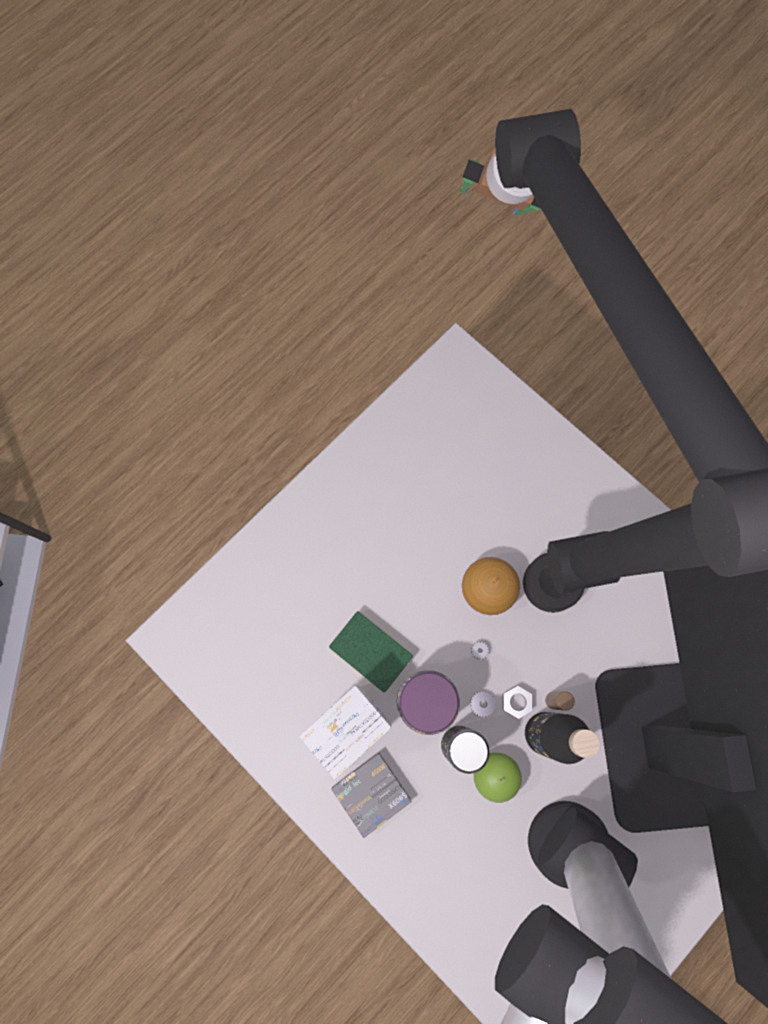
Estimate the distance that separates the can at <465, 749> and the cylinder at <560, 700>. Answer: about 0.16 m
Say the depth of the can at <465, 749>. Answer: about 0.95 m
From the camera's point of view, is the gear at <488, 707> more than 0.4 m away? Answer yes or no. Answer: yes
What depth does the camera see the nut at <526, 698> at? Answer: about 1.07 m
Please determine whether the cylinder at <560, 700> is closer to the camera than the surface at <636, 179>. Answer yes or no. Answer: yes
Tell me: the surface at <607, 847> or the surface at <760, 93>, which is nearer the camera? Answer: the surface at <607, 847>
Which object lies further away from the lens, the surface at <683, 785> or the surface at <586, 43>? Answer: the surface at <586, 43>
